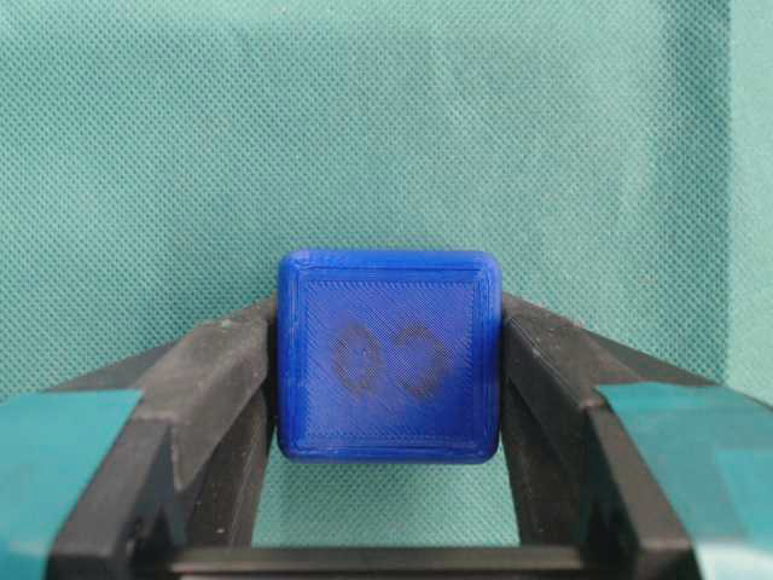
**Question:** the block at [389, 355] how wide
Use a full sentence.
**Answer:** To grasp the block at [389, 355], the gripper must open about 3.9 centimeters.

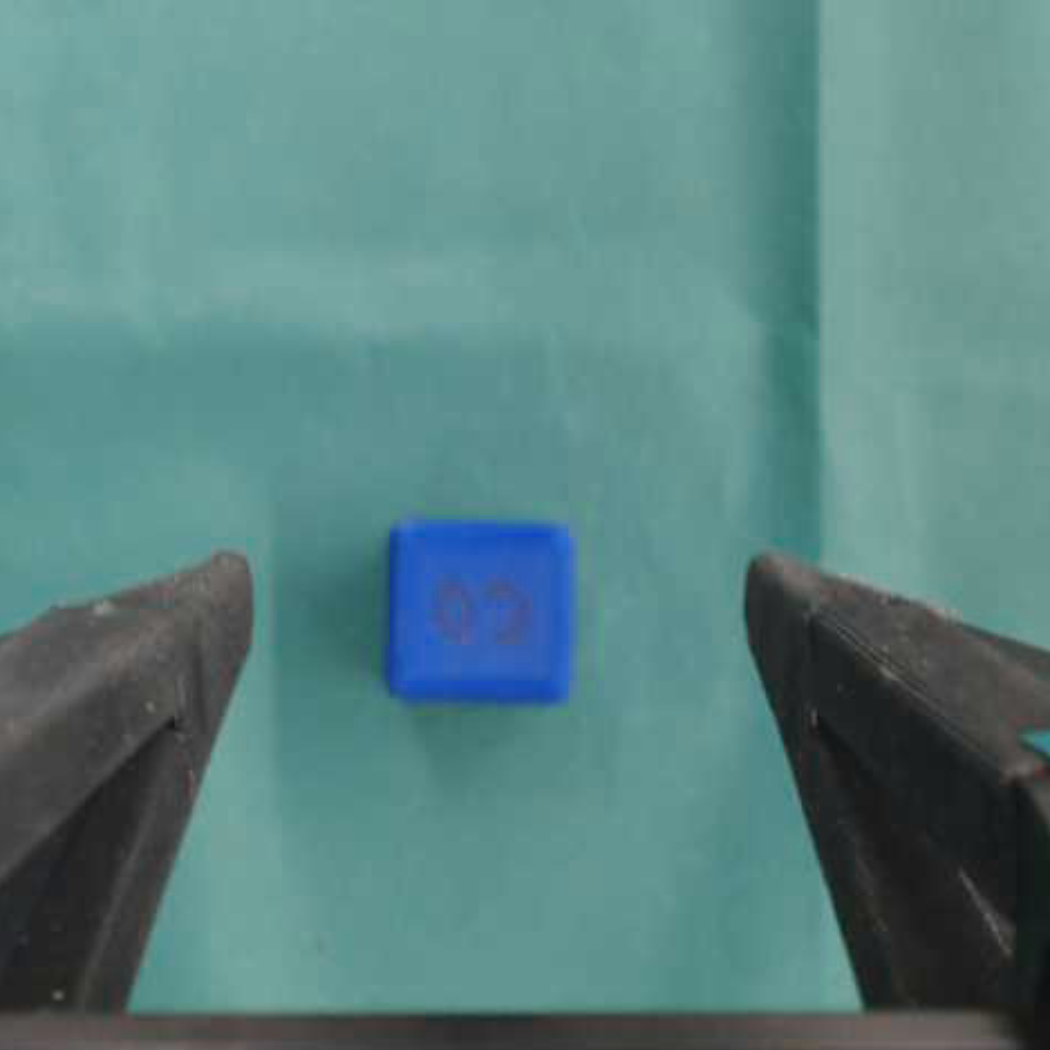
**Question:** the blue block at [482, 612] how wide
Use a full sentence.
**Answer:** To grasp the blue block at [482, 612], the gripper must open about 3.9 centimeters.

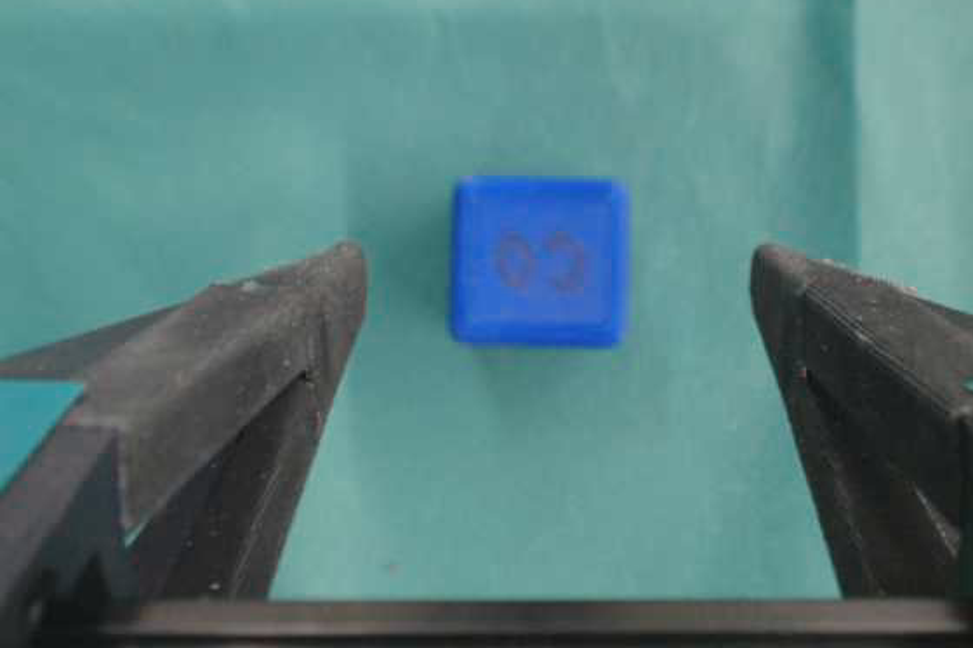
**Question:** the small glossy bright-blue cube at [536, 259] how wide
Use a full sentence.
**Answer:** To grasp the small glossy bright-blue cube at [536, 259], the gripper must open about 3.9 centimeters.

